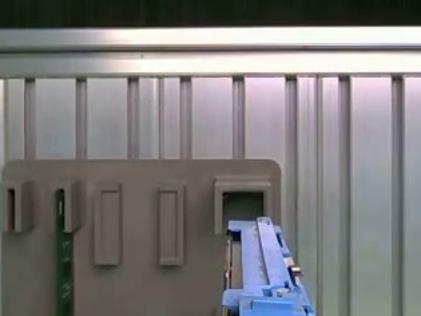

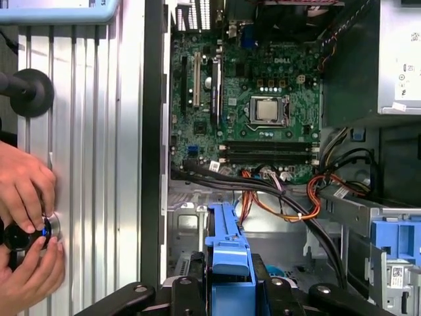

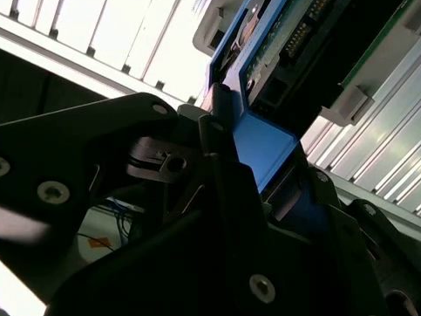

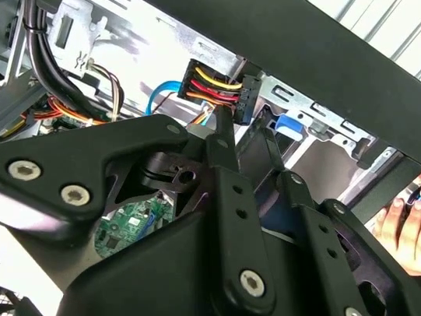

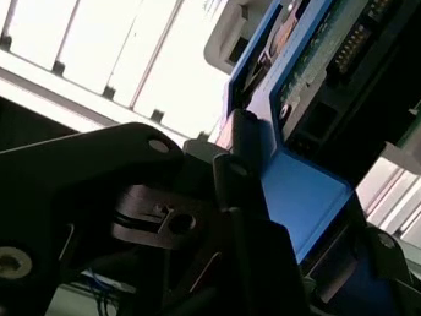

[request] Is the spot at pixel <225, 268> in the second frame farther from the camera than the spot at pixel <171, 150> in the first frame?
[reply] No
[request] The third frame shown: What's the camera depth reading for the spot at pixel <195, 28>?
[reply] 35.1 centimetres
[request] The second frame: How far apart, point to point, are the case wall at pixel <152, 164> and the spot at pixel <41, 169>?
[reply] 27.2 centimetres
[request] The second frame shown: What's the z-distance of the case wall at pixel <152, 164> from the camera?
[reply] 27.4 centimetres
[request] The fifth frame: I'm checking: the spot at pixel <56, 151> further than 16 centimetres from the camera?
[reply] No
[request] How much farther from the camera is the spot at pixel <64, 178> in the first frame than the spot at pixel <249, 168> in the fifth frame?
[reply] 27.5 centimetres
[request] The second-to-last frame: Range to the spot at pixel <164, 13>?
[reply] 13.7 centimetres
